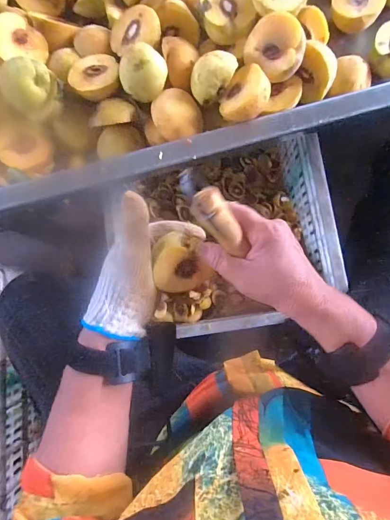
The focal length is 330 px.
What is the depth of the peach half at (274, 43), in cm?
35.1
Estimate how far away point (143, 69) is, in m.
0.34
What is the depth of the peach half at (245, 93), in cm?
34.6
